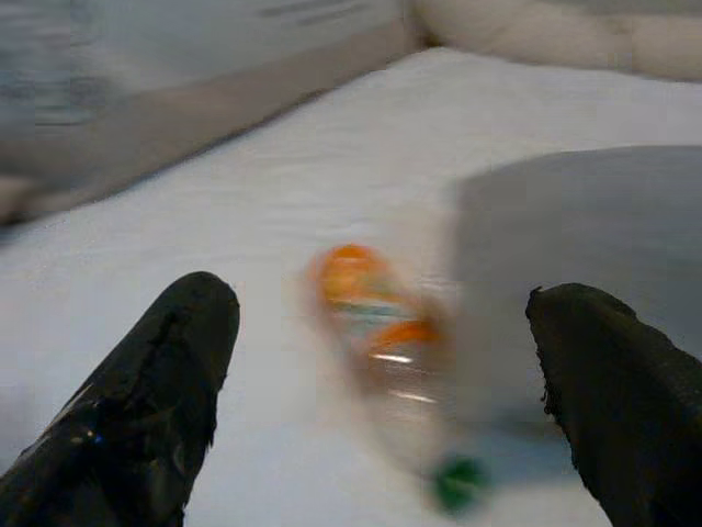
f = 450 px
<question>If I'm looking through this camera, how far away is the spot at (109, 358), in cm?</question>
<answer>roughly 6.8 centimeters</answer>
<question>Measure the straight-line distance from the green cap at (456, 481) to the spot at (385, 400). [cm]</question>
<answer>roughly 6.7 centimeters</answer>
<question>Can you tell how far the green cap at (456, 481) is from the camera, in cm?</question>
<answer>roughly 24.0 centimeters</answer>
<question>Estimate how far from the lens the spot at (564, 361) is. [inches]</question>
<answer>roughly 3.5 inches</answer>
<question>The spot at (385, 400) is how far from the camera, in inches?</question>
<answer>roughly 11.5 inches</answer>
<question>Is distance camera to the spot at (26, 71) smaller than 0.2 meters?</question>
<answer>nope</answer>
